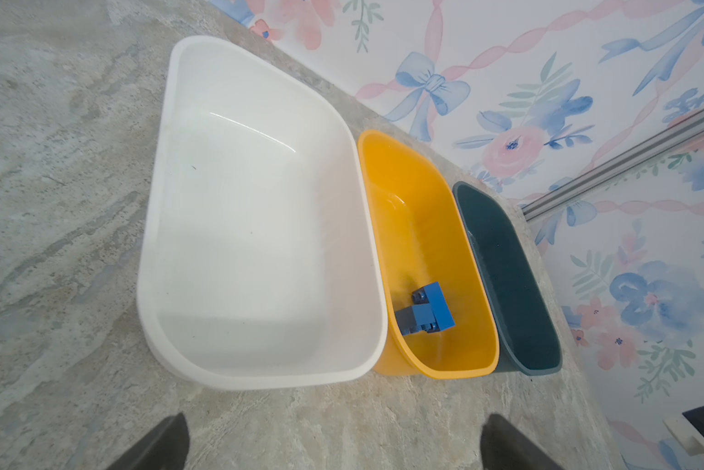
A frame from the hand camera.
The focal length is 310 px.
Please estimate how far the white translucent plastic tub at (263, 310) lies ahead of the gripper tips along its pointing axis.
0.138 m
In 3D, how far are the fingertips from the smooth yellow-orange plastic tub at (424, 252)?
0.338 m
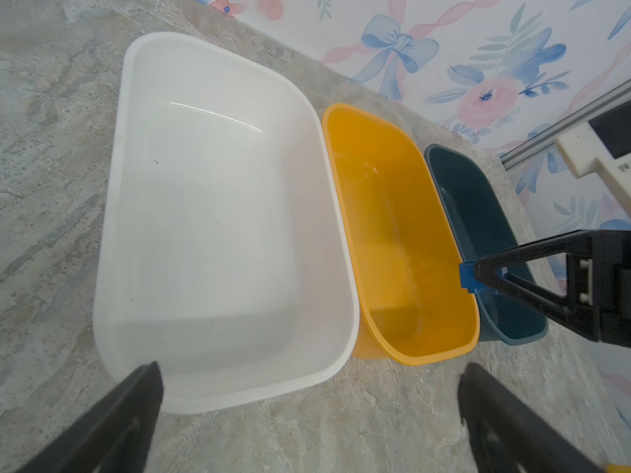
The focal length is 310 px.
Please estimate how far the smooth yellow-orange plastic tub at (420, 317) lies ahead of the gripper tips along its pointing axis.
0.196 m
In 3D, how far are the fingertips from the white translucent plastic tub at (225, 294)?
0.160 m
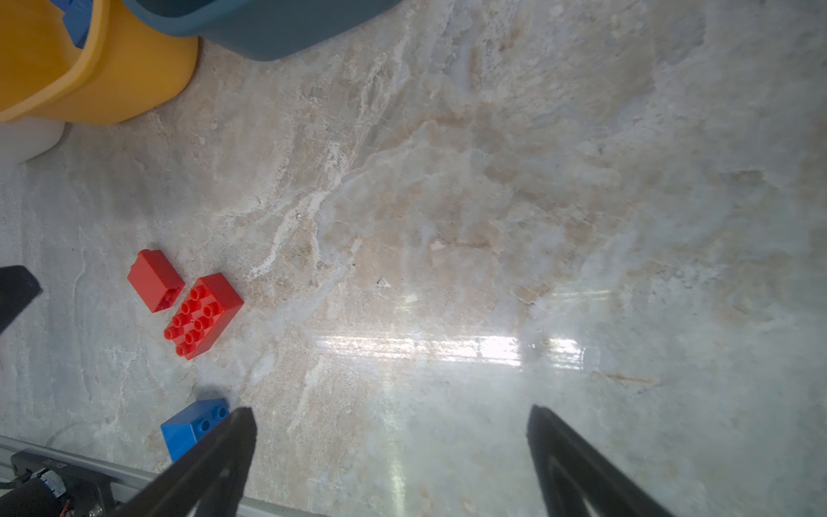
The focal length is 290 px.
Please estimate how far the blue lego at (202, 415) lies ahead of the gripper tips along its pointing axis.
0.097 m
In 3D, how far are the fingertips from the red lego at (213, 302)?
0.181 m
